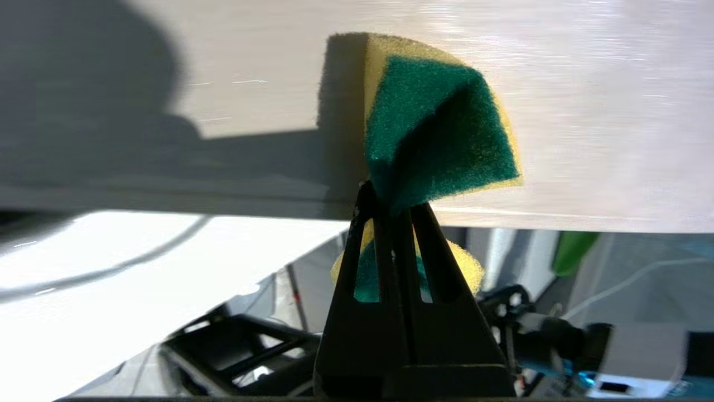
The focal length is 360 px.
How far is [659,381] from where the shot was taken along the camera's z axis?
15.65 inches

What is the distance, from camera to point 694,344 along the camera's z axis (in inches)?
15.74

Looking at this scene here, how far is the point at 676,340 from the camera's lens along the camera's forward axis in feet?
1.35

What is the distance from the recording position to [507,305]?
0.55 meters

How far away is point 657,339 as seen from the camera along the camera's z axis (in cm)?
42.3

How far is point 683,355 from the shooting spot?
39.9cm

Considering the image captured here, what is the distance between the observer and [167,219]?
0.678ft
